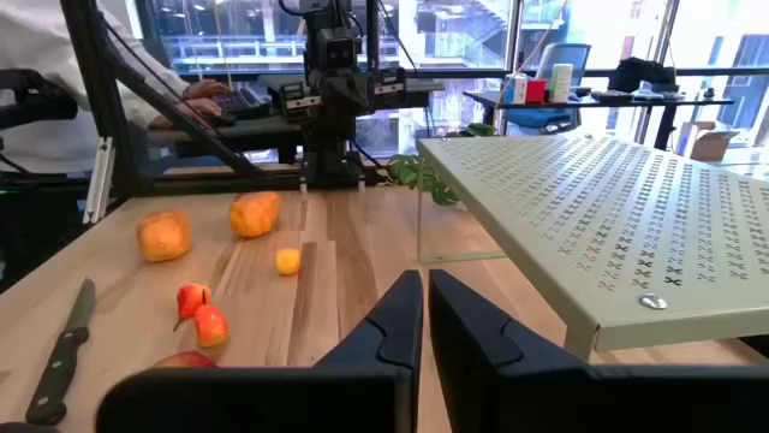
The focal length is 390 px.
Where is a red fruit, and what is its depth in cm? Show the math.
Pixel: (209, 319)
Endpoints: (209, 304), (213, 346)
Size in pixels = sqrt((213 - 209)**2 + (346 - 304)**2) = 42 px
Physical size ~ 3.7 cm
Distance = focal length * physical size / size in pixels = 390 * 3.7 / 42 = 34.4 cm
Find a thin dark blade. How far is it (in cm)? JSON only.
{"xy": [78, 319], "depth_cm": 37.1}
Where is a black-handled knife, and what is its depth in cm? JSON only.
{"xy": [46, 410], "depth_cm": 26.9}
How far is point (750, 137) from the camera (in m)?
3.828
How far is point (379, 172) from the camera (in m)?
0.765
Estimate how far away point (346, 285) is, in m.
0.435
